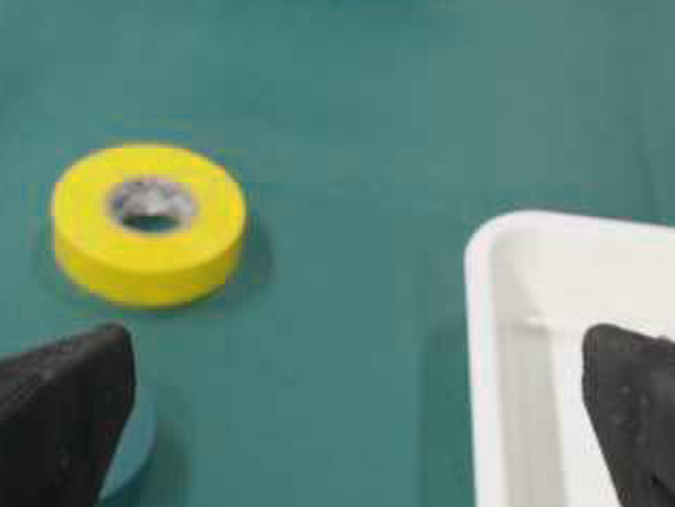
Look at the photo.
Pixel x=90, y=45 is at a depth of 63.5 cm.
The camera depth at pixel x=436, y=234 is 56.8 cm.
Seen from the camera, pixel x=656, y=141 lies at a depth of 63.9 cm.
Pixel x=124, y=444 and pixel x=232, y=249 differ in depth, and the closer of them is pixel x=124, y=444.
A string stretched from pixel x=656, y=141 to pixel x=412, y=493 would measure 25.3 cm.
Of the pair pixel x=429, y=98 and pixel x=412, y=493, the one farther out is pixel x=429, y=98.
The real-world distance between pixel x=429, y=98 and pixel x=232, y=249 is approximately 15.8 cm.
The vector from pixel x=124, y=444 to pixel x=436, y=234 has a length of 18.2 cm.
